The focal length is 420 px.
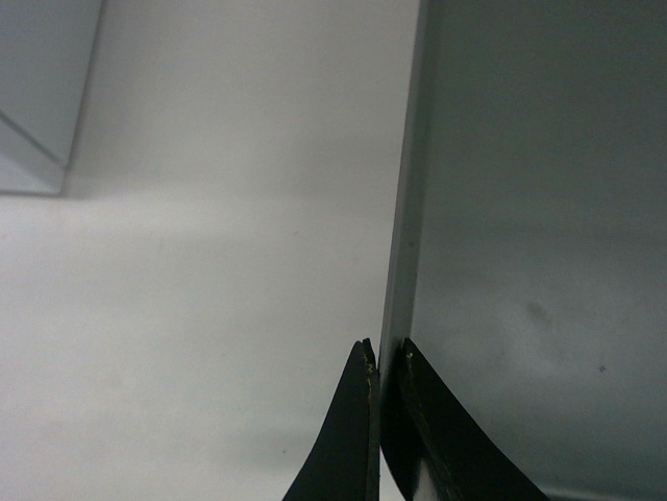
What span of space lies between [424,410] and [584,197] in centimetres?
7.8

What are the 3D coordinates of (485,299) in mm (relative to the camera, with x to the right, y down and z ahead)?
(38, 10, 113)

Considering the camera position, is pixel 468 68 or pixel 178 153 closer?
pixel 468 68

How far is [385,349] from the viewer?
3.77 inches

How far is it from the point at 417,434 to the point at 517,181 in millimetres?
75

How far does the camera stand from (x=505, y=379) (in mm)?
107

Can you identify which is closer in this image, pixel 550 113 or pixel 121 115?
pixel 550 113

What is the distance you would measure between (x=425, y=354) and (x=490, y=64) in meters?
0.087

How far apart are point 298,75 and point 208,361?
0.154m

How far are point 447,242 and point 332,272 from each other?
0.294ft

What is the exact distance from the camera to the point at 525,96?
0.401ft

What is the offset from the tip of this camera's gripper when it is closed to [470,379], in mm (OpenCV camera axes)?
(25, 8, 9)

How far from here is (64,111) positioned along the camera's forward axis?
0.659 feet

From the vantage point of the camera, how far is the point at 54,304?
0.193 metres

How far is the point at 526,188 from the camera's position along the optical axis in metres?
0.116

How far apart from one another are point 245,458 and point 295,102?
0.174 m

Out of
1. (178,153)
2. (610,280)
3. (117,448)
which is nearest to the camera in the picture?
(610,280)

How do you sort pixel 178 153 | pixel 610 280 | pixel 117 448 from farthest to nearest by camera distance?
pixel 178 153
pixel 117 448
pixel 610 280

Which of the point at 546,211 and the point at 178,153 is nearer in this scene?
the point at 546,211

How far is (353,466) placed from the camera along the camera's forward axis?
0.064 meters

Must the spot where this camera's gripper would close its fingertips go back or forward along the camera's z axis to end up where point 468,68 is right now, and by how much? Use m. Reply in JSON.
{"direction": "forward", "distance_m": 0.025}

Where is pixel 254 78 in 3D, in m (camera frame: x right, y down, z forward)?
(-0.047, -0.097, 0.226)

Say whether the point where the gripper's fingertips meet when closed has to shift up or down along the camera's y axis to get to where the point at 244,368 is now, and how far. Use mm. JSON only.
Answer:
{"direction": "down", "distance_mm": 26}

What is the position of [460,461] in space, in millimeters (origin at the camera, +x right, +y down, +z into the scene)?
(18, 31, 65)

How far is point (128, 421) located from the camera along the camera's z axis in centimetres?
18.3

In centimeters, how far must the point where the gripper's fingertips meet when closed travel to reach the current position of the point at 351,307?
9.3

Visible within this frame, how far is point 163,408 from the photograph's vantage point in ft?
0.607
